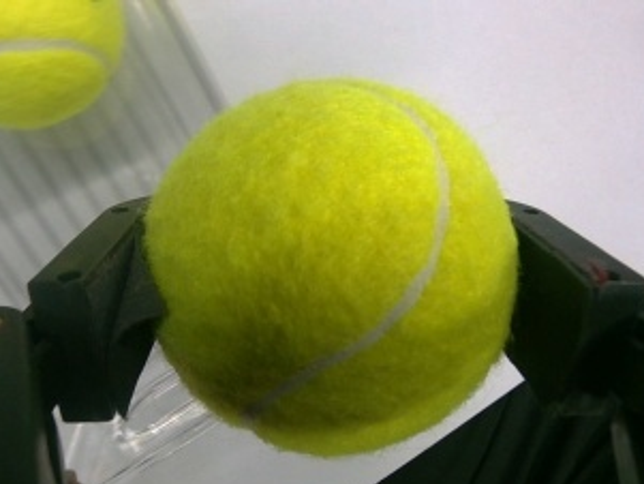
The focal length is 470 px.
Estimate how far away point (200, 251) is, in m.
0.076
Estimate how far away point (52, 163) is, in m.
0.177
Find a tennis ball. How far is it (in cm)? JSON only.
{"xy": [328, 240], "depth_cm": 6.8}
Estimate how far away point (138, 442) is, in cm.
20.2
